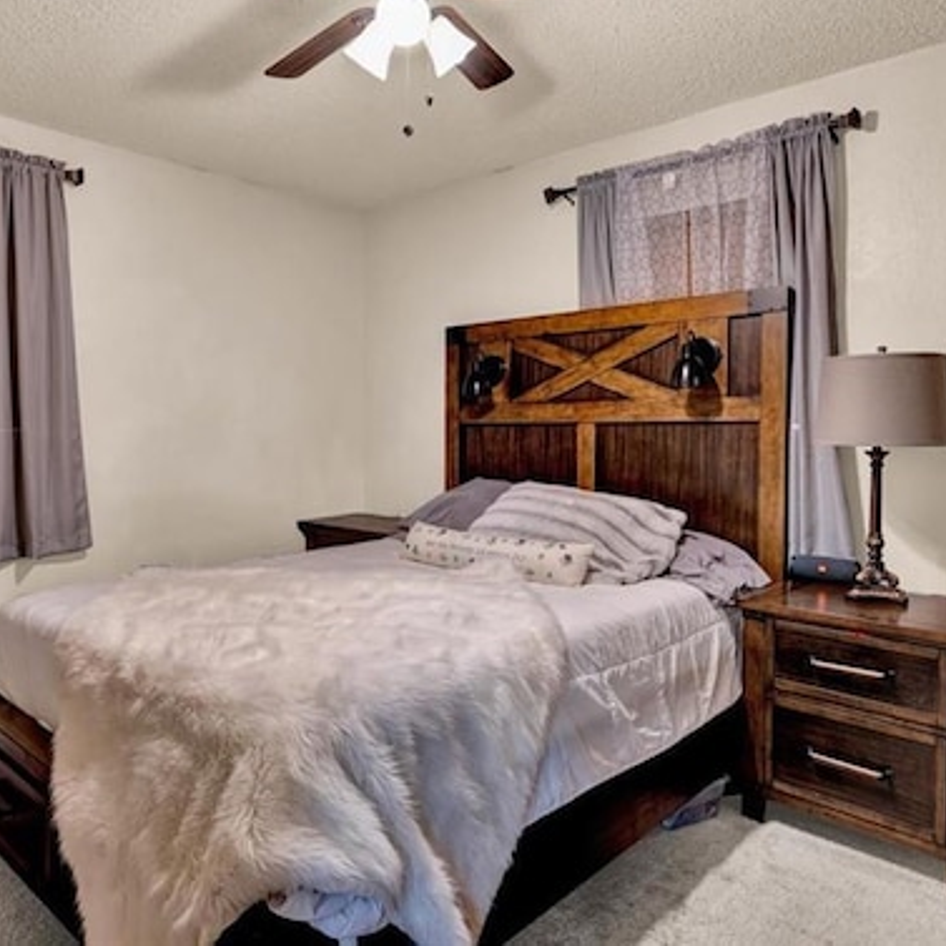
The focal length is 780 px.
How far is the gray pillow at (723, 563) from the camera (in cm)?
273.0
